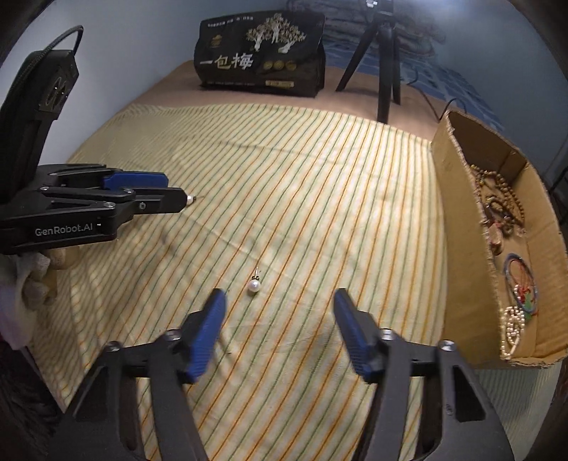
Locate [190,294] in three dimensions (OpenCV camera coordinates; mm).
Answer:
(-63, 41, 141)

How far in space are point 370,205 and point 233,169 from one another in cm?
13.0

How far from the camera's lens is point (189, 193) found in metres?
0.189

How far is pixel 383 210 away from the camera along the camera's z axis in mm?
169

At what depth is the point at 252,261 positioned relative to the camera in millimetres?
152

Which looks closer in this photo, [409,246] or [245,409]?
[245,409]

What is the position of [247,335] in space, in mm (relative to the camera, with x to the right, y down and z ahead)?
(-20, 62, 126)

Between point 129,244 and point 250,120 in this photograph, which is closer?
point 129,244

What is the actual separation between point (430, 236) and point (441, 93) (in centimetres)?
57.1

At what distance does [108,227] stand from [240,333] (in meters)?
0.099

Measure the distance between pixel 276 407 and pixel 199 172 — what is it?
21.1 centimetres

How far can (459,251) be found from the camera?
0.386 ft

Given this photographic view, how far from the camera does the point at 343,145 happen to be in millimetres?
212

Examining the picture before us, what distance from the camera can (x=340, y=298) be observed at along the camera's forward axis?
0.105 meters

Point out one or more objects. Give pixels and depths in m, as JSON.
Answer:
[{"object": "open cardboard box", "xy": [462, 231], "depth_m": 0.117}]

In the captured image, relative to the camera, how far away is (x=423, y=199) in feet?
0.561

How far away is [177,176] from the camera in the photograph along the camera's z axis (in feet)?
0.666

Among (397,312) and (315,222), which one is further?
(315,222)
